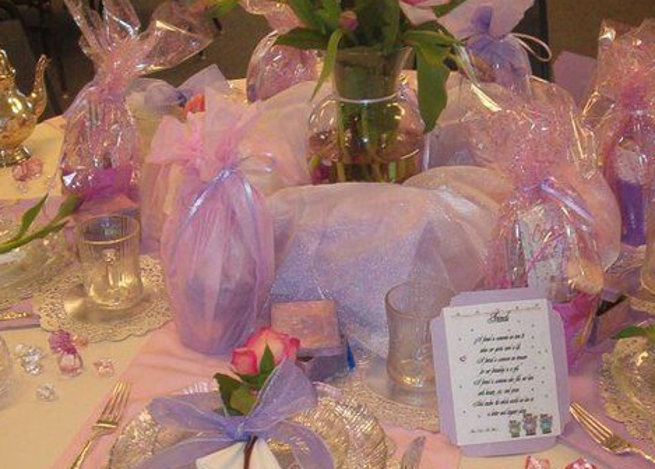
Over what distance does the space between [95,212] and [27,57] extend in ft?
3.33

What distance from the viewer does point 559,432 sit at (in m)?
1.14

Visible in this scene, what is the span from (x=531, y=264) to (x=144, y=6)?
5021 millimetres

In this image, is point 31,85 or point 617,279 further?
point 31,85

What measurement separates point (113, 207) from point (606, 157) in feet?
2.61

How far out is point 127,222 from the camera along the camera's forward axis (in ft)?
4.73

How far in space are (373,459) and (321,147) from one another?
1.91 feet

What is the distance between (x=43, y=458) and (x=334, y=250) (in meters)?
0.46

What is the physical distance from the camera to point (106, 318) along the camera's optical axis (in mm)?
1406

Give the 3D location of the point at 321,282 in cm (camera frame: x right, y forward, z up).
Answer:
(-1, 135, -6)

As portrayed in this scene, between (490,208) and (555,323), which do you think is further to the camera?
(490,208)

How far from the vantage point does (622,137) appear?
5.13ft

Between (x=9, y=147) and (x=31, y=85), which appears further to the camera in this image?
(x=31, y=85)

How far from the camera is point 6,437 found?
1.18 meters

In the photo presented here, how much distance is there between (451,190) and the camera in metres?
1.42

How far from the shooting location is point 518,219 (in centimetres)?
126

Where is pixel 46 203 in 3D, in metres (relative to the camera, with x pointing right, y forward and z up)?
(-0.47, 1.70, 0.05)

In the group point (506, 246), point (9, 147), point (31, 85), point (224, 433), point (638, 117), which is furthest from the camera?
point (31, 85)

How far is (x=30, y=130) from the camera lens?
1919mm

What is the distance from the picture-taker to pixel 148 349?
1339mm

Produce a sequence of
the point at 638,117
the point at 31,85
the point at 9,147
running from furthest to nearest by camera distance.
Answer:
the point at 31,85, the point at 9,147, the point at 638,117

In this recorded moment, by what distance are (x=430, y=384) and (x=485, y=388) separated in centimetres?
12

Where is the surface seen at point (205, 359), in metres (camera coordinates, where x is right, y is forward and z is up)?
(-0.16, 1.32, -0.17)
